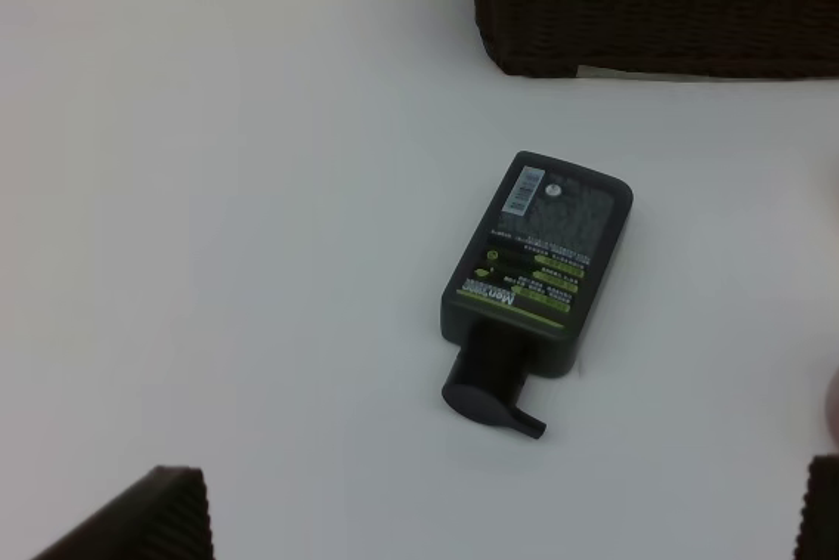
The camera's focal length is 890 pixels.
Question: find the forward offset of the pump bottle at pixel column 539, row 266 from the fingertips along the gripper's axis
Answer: 28.0 centimetres

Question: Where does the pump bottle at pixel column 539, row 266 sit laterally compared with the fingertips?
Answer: right 2.6 centimetres

